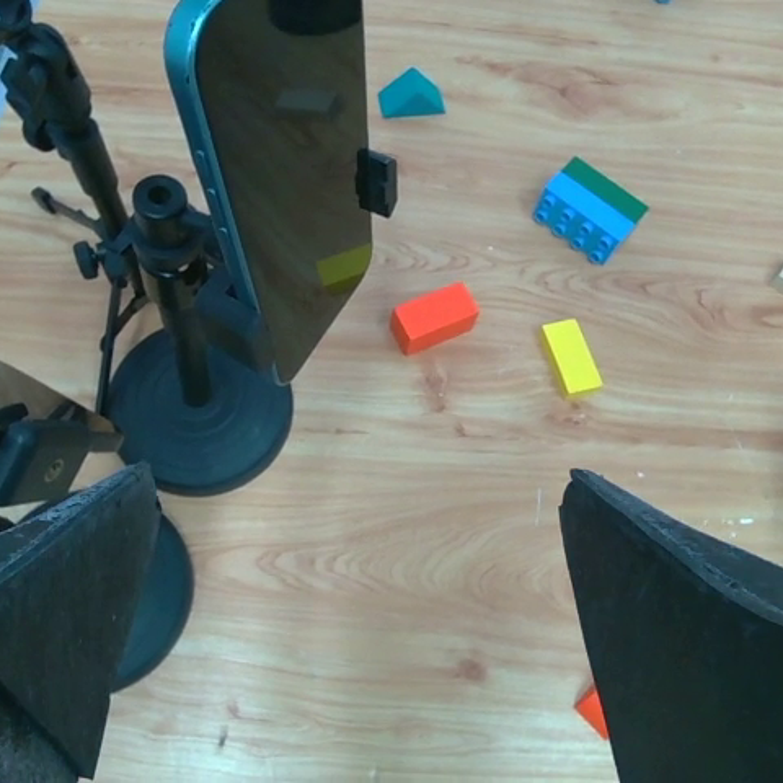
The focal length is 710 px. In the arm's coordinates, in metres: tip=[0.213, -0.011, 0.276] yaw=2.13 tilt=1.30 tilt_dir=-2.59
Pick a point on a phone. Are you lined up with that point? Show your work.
Phone: pixel (263, 56)
Going straight down, the gripper lands at: (333, 619)
Error right in the image ~ -0.025 m
Error up in the image ~ 0.096 m
Image right, in the arm's axes = (cos(yaw), sin(yaw)) = (cos(2.13), sin(2.13)) = (-0.531, 0.848)
Image up, in the arm's axes = (-sin(yaw), cos(yaw)) = (-0.848, -0.531)
Move = error right * image right + error up * image up = -0.025 * (-0.531, 0.848) + 0.096 * (-0.848, -0.531) = (-0.068, -0.072) m
New position = tip + move = (0.213, -0.011) + (-0.068, -0.072) = (0.145, -0.083) m
Distance to move = sqrt((-0.068)**2 + (-0.072)**2) = 0.099 m
Lined up (within 0.02 m)? 0.099 >= 0.02, so no
